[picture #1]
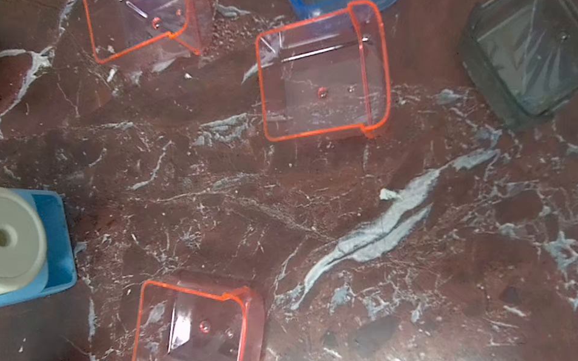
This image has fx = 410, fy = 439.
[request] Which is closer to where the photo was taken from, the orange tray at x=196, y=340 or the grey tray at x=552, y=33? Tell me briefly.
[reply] Closer: the grey tray
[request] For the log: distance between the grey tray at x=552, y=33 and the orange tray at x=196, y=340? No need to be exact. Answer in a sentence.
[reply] I'd say 24 cm.
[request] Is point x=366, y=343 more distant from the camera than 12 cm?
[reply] yes
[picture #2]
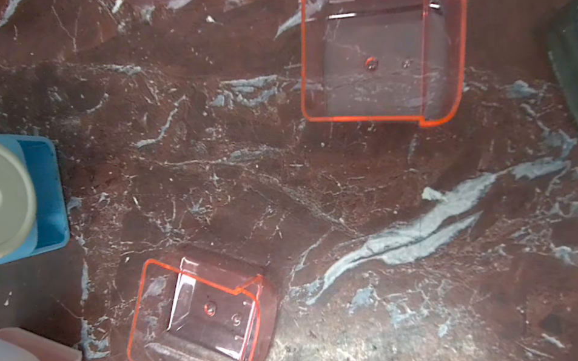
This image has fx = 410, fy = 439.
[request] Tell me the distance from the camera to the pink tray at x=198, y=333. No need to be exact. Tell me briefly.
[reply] Maybe 22 cm.
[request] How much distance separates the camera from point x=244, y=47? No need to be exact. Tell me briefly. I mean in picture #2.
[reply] Depth: 20 cm.
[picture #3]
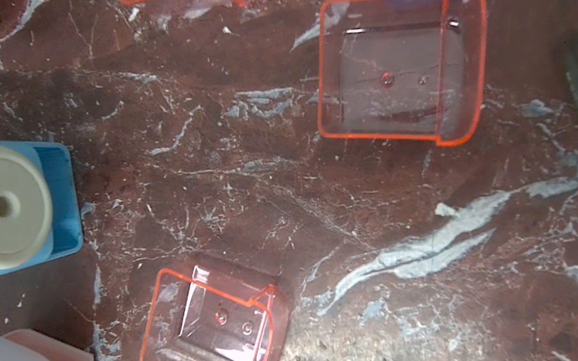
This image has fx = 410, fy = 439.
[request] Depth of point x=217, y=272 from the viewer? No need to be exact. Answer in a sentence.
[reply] It's roughly 22 cm from the lens.
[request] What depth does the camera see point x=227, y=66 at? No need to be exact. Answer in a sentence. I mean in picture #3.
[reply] Point x=227, y=66 sits about 21 cm away.
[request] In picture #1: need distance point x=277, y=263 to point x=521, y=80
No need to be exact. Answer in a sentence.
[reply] That's roughly 15 cm.
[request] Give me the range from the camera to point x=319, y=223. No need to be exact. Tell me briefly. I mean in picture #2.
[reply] Looks like 20 cm.
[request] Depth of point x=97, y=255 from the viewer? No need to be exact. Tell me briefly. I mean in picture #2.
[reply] Around 23 cm.
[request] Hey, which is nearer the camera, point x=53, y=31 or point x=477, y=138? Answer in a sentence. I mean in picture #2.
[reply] It's point x=477, y=138.
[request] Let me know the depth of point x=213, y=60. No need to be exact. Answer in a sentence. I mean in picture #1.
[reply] The camera is 24 cm from point x=213, y=60.
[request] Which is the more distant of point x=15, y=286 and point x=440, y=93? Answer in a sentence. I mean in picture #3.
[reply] Point x=15, y=286 sits farther back.
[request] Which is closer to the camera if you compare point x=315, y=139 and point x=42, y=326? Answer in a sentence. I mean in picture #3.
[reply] The nearer one is point x=315, y=139.
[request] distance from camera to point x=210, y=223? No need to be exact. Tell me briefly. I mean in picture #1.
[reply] 24 cm or so.
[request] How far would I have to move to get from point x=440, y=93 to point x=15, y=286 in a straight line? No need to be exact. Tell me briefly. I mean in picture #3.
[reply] Approximately 26 cm.
